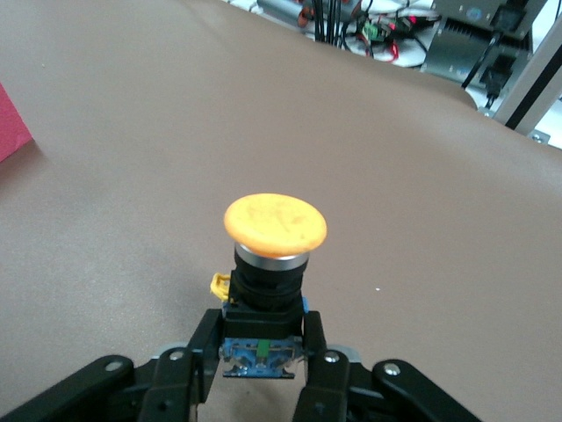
The orange cap at (275, 223) measures 3.6 cm across.
